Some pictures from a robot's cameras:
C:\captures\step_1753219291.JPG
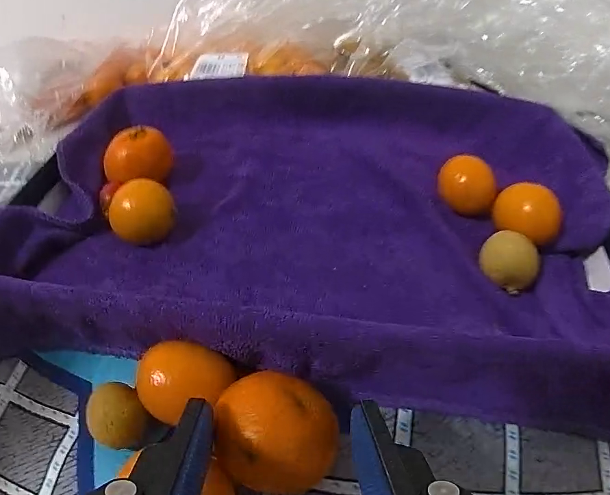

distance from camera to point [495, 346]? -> Roughly 12.2 cm
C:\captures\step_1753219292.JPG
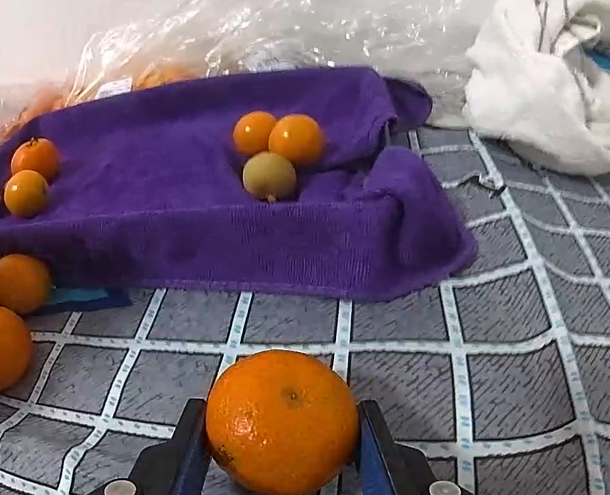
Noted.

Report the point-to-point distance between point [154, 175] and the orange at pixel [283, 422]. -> Roughly 22.4 cm
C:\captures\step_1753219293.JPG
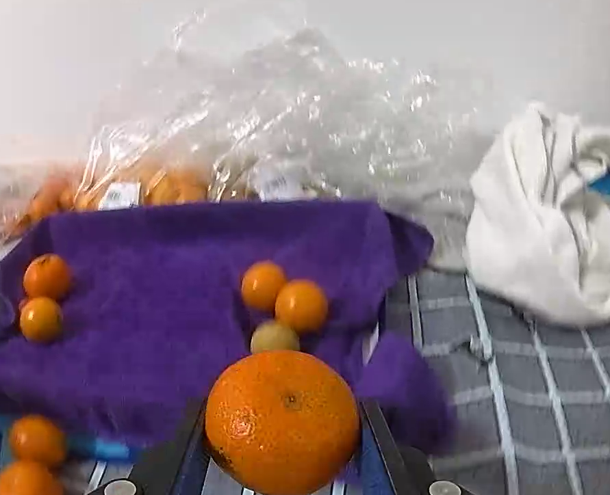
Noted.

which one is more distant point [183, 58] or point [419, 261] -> Point [183, 58]
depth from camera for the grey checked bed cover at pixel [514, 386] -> Roughly 21.2 cm
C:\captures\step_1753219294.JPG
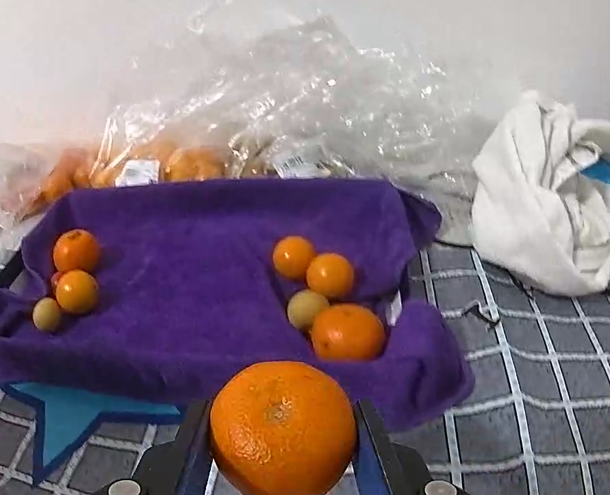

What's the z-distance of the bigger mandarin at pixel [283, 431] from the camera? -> Roughly 9.4 cm
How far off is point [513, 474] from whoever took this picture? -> Roughly 17.7 cm
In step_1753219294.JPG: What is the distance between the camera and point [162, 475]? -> Roughly 7.5 cm
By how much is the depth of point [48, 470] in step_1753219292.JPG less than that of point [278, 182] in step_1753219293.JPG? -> 27.4 cm
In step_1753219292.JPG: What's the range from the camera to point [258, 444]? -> Roughly 9.3 cm
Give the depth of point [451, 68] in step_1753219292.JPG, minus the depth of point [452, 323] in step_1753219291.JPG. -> 20.6 cm
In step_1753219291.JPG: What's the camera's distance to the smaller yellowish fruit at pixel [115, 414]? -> Roughly 12.9 cm
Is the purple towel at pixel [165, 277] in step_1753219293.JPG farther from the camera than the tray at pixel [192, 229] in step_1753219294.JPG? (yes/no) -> No
